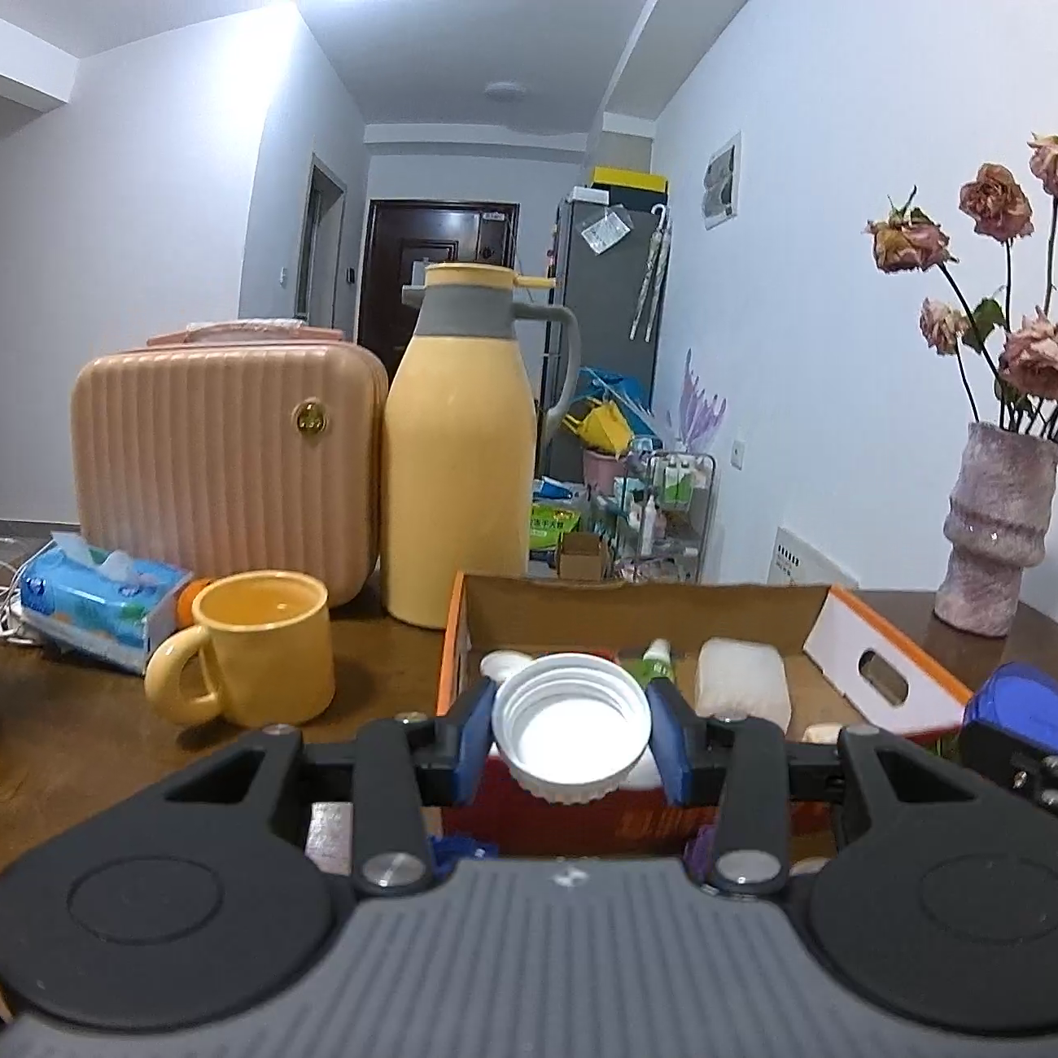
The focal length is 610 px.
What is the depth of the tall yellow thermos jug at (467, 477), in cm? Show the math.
Real size ≈ 31.4 cm
Endpoints: (444, 626), (501, 267)
Apparent size = √((501 − 444)² + (626 − 267)²) = 363 px
Distance from the camera = focal length × real size ÷ apparent size = 610 × 31.4 ÷ 363 = 52.8 cm
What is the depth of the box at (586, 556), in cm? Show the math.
Real size ≈ 19.7 cm
Endpoints: (557, 556), (609, 556)
Apparent size = 609 − 557 = 52 px
Distance from the camera = focal length × real size ÷ apparent size = 610 × 19.7 ÷ 52 = 231.1 cm
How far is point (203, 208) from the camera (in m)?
2.064
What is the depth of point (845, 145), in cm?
119.9
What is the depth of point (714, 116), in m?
2.117
